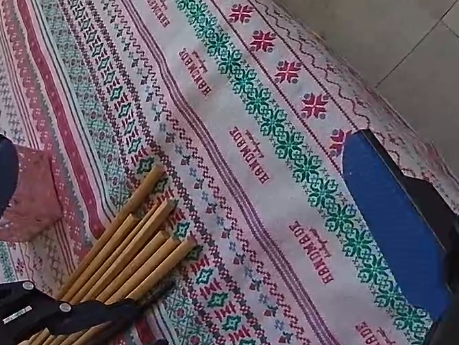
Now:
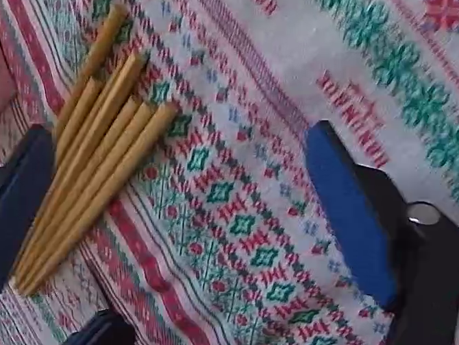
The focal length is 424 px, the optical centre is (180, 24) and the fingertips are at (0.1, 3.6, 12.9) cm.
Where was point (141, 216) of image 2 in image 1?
[155, 317]
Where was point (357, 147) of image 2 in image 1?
[314, 269]
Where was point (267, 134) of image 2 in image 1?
[254, 260]
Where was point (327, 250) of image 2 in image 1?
[289, 340]
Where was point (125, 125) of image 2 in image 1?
[153, 250]
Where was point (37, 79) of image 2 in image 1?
[83, 209]
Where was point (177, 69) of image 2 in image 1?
[196, 214]
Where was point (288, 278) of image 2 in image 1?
out of view
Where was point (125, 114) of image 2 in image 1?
[154, 242]
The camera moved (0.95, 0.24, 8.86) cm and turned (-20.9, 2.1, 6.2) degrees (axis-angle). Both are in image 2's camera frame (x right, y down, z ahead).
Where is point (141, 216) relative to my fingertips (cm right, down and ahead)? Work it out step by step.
Same point in image 1: (155, 317)
Lens distortion: too large to triangulate
Depth by eye ≈ 20.2 cm
Right of the camera ≈ -2.0 cm
Down from the camera ≈ 9.9 cm
Offset = (right, down, depth) - fingertips = (-2.0, 9.9, 20.2) - (0.1, 3.6, 12.9) = (-2.1, 6.3, 7.3) cm
Between the fingers? no
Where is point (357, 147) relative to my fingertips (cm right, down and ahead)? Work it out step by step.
Same point in image 1: (314, 269)
Lens distortion: too large to triangulate
Depth by eye ≈ 13.8 cm
Right of the camera ≈ 6.3 cm
Down from the camera ≈ 4.4 cm
Offset = (right, down, depth) - fingertips = (6.3, 4.4, 13.8) - (0.1, 3.6, 12.9) = (6.2, 0.8, 0.9) cm
Between the fingers? no
